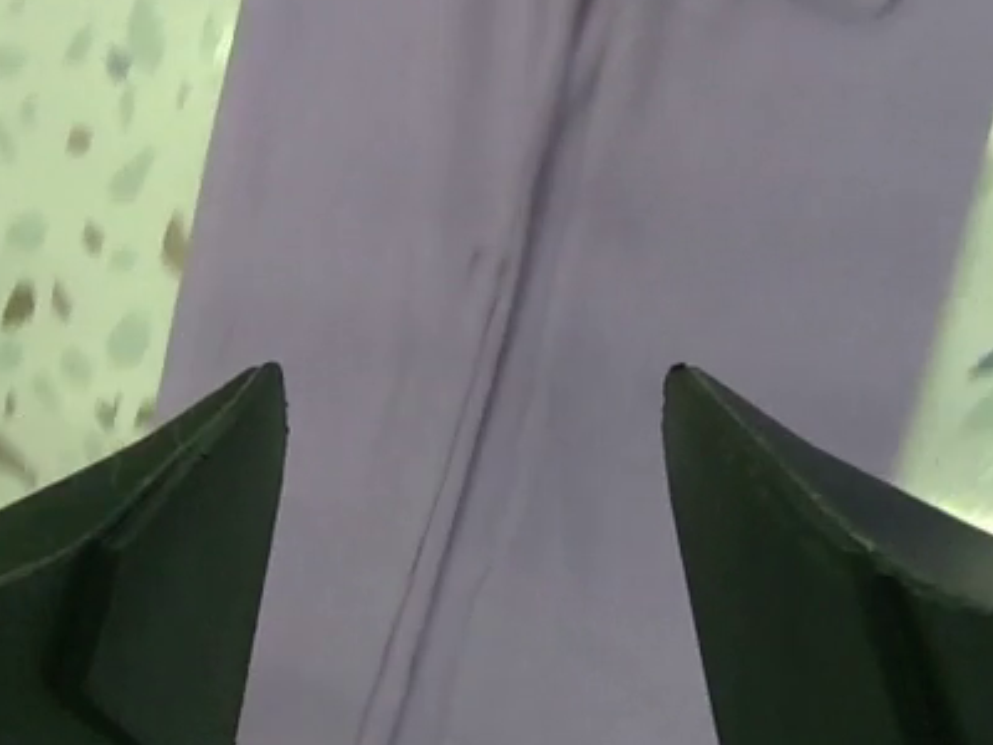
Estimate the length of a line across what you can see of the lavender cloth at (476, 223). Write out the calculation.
True size ≈ 23.3 cm
Opposite edges: (209, 168), (933, 319)
Apparent size = √((933 - 209)² + (319 - 168)²) = 740 px
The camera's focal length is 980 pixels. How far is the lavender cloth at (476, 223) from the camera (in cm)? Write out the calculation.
Depth = focal length × true size / apparent size = 980 × 23.3 / 740 = 30.9 cm
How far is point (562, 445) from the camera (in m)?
0.304
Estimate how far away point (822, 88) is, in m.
0.274
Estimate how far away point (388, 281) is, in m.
0.317
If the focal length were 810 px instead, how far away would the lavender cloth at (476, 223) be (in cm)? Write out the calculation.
Depth = focal length × true size / apparent size = 810 × 23.3 / 740 = 25.5 cm
